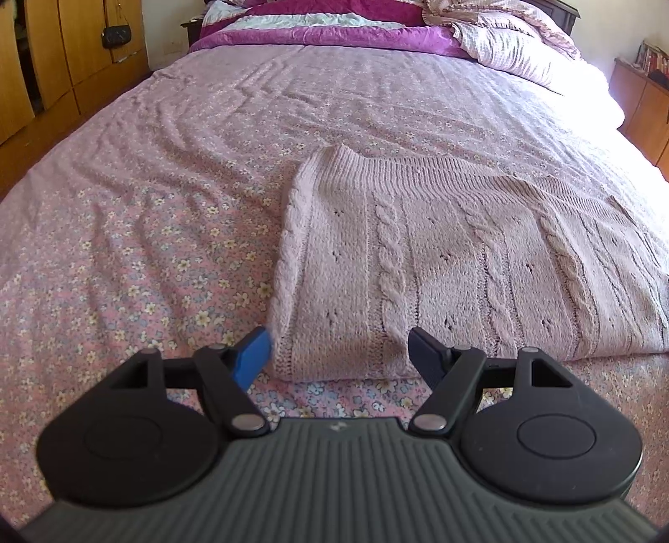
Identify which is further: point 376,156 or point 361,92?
point 361,92

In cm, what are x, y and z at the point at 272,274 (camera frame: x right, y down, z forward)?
(-4.9, 1.3, 22.4)

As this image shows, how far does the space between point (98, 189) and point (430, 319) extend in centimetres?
39.0

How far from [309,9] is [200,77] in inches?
36.27

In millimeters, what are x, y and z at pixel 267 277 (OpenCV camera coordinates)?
(-52, 15, 223)

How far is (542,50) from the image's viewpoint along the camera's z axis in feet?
2.712

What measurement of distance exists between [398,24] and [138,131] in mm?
1226

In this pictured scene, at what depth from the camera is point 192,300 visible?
0.661ft

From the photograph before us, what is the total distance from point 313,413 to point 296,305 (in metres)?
0.066

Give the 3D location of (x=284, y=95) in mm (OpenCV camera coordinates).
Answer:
(-101, -296, 511)

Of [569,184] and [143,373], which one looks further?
[569,184]

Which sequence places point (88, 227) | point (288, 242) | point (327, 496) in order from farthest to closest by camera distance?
point (88, 227)
point (288, 242)
point (327, 496)

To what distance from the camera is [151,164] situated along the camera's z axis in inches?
12.78

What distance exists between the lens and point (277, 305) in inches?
7.27

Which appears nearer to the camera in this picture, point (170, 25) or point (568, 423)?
point (568, 423)

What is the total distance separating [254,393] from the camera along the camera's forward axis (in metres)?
0.164

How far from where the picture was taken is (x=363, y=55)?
2.582ft

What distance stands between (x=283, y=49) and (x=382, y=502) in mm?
1103

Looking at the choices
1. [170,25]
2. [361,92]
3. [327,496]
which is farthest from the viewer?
[170,25]

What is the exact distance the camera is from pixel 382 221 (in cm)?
24.5

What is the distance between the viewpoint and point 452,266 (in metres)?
0.211

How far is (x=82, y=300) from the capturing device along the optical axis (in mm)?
192

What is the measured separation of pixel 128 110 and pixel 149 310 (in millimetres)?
560
